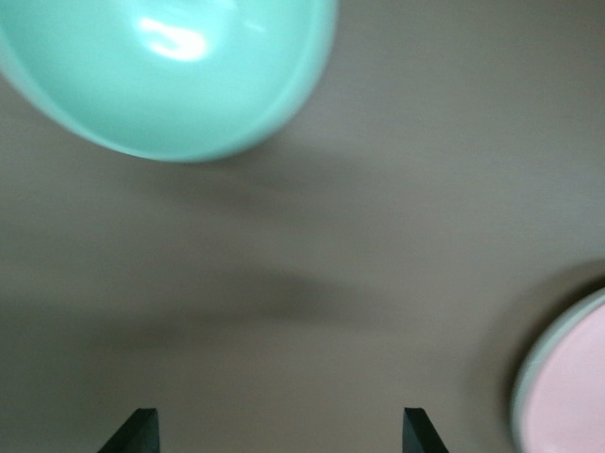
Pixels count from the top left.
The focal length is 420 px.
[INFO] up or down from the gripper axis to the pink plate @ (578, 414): down
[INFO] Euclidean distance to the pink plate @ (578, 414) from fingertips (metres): 0.30
